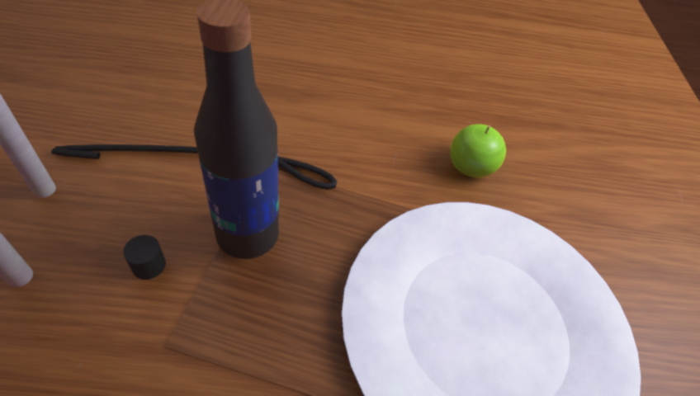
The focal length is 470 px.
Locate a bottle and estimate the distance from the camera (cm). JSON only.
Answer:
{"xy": [236, 135], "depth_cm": 32.0}

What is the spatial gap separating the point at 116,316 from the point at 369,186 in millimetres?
269

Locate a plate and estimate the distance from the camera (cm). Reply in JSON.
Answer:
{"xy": [482, 311], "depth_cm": 42.6}

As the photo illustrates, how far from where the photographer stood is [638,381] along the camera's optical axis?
391 millimetres

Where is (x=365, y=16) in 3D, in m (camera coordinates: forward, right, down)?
(0.717, 0.023, -0.277)

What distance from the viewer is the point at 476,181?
0.531m

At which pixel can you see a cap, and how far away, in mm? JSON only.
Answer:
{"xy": [144, 256], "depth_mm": 398}

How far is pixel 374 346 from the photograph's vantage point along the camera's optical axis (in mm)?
387

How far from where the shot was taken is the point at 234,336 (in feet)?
1.284

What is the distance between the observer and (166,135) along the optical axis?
1.715ft

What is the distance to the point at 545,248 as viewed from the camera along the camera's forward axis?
0.467 m

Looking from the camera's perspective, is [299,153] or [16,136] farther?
[299,153]

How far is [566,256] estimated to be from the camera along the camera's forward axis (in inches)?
18.24

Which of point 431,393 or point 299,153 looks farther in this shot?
point 299,153

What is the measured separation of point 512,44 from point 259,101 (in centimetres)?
52.5

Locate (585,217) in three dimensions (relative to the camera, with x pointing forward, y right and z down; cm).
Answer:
(51.7, 25.8, 2.1)

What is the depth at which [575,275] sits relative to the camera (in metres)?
0.452

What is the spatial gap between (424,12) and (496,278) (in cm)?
47.1

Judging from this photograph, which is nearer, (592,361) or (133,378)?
(133,378)

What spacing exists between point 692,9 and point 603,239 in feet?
7.794
